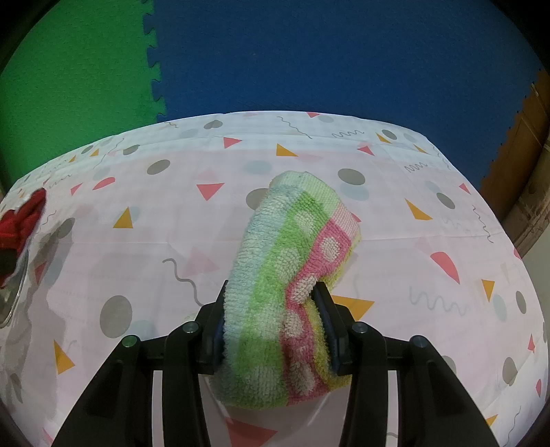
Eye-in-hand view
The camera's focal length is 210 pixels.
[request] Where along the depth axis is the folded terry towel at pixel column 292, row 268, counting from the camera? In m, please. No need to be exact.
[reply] 0.09 m
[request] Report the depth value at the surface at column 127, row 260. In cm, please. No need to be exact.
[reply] 14 cm
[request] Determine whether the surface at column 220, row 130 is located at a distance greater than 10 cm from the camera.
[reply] Yep
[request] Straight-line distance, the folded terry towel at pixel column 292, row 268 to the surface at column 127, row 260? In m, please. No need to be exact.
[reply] 0.13 m
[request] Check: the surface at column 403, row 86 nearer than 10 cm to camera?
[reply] Nope
